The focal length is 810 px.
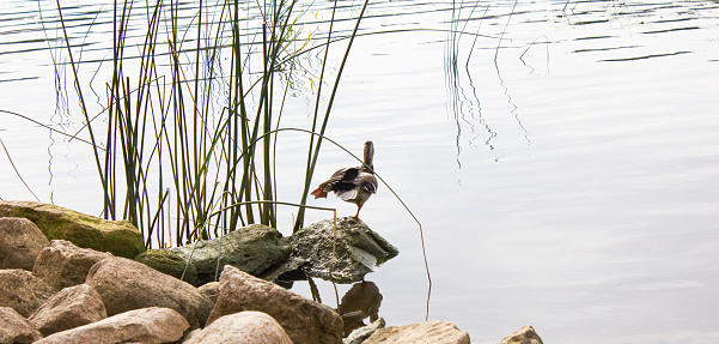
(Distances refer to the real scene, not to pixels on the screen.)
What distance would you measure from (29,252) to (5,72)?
1011 centimetres

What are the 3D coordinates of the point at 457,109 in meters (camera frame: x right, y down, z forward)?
(1.07, -0.68, 8.80)

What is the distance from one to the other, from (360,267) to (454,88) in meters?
5.28

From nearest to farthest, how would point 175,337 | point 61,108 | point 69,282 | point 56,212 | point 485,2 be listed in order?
point 175,337 < point 69,282 < point 56,212 < point 61,108 < point 485,2

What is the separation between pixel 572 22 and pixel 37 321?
12873 millimetres

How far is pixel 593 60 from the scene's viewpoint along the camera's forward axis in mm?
10859

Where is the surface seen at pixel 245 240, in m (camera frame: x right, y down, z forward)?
(-0.71, 0.43, 5.04)

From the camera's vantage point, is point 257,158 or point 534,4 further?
point 534,4

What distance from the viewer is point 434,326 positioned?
3.54m

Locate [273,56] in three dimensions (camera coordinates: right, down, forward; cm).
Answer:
(-48, -64, 450)

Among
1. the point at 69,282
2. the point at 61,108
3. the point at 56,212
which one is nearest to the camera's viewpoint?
the point at 69,282

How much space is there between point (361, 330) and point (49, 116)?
7.11m

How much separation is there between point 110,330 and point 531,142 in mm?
5096

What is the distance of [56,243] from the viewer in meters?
4.00

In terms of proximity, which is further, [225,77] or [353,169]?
[225,77]

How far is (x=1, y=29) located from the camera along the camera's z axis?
18.1 m

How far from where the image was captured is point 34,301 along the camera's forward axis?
140 inches

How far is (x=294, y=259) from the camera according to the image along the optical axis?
527 cm

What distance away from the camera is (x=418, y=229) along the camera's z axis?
222 inches

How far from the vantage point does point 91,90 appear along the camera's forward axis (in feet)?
37.1

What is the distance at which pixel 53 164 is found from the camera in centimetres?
801

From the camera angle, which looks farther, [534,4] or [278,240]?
[534,4]

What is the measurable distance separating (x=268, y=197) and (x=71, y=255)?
60.9 inches
